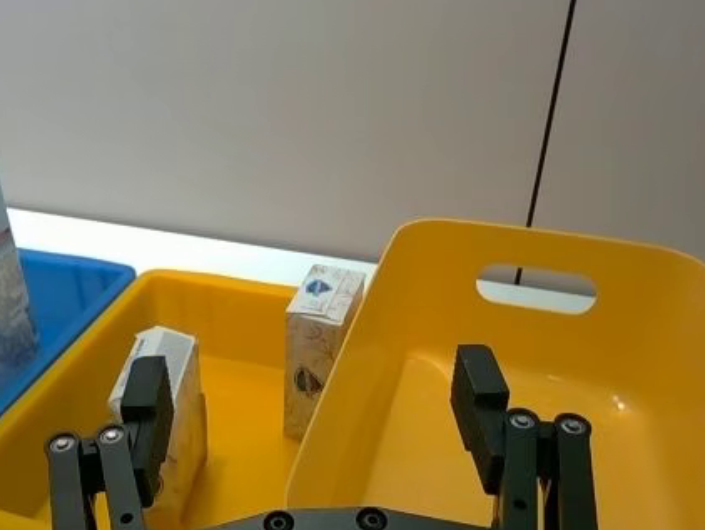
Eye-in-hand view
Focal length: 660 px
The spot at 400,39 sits 56.3 cm from the camera.
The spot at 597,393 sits 49.8 cm from the camera.
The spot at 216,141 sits 64.1 cm from the camera.
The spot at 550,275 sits 63.4 cm from the camera.
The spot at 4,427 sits 33.7 cm from the camera.
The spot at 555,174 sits 58.7 cm from the camera.
